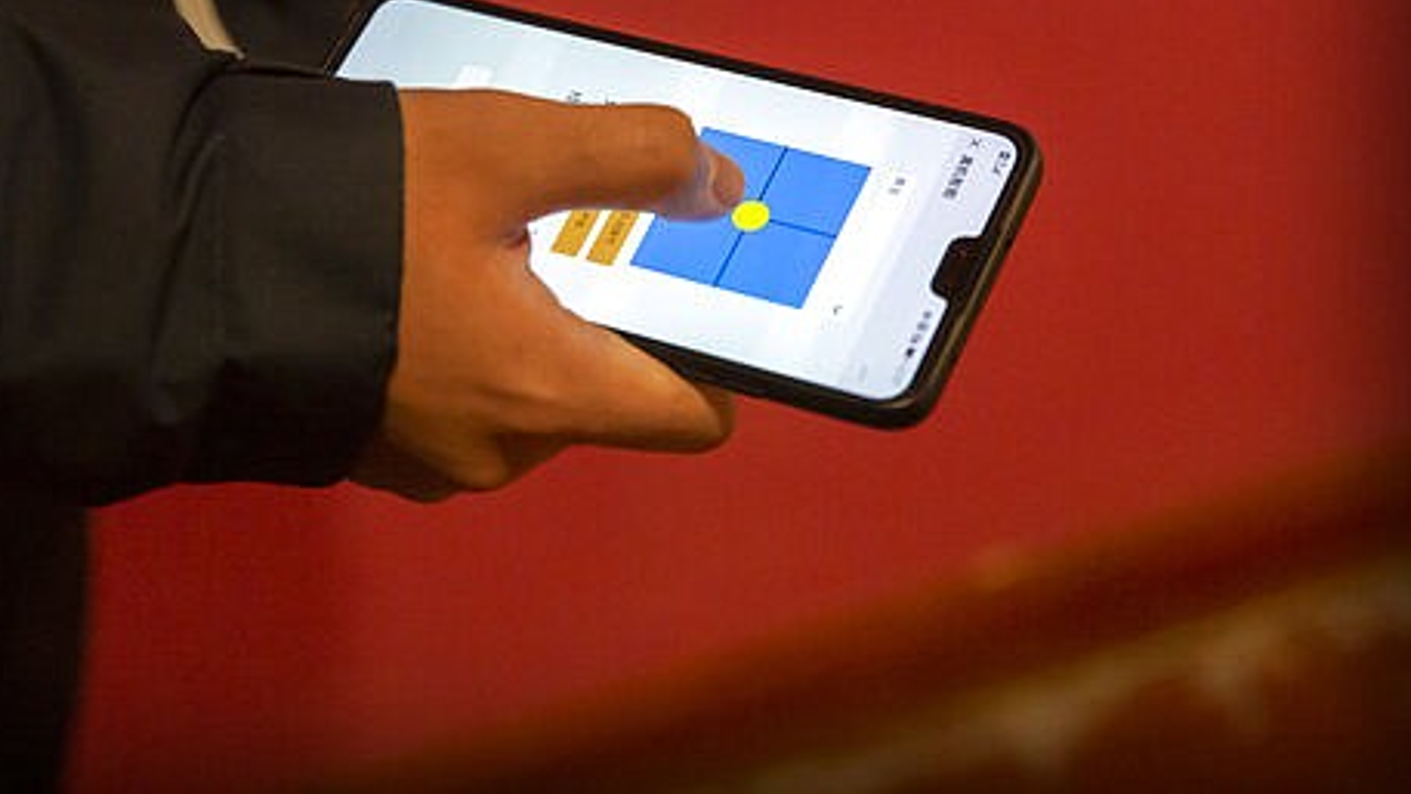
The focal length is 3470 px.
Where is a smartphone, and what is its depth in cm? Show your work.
Location: (801, 230)
Edges: (356, 26), (974, 310)
Span in pixels = √((974 - 356)² + (310 - 26)²) = 680 px
Real span ≈ 15.0 cm
Depth = focal length × real span / span in pixels = 3470 × 15.0 / 680 = 76.5 cm
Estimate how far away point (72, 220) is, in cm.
66.9
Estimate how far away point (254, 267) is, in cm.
67.1
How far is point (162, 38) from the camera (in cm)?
69.7
